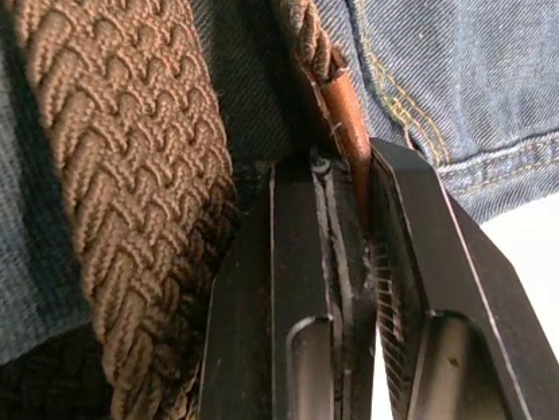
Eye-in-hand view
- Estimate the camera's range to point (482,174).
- ~154 mm.
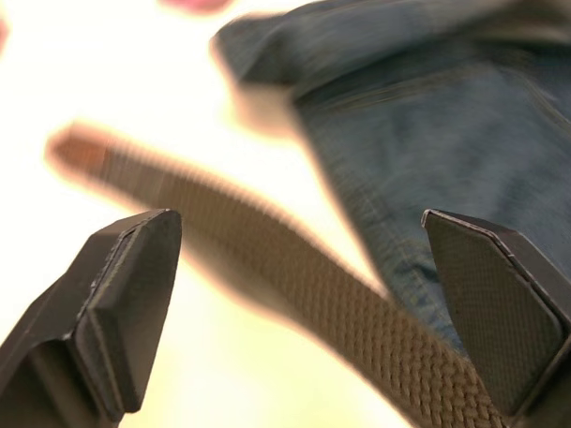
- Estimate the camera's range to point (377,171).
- ~202 mm.
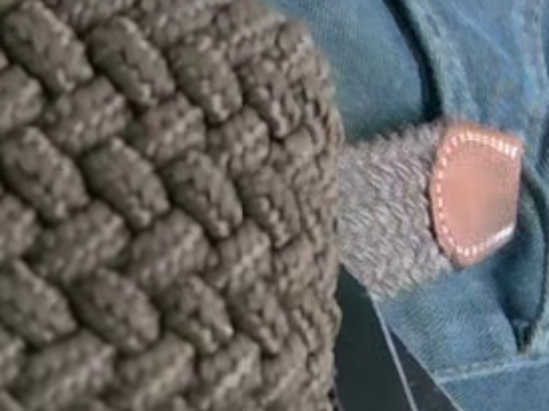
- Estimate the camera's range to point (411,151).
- ~136 mm.
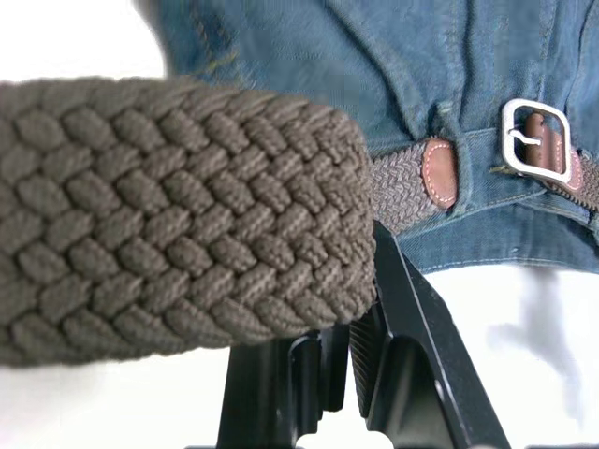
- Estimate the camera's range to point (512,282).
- ~212 mm.
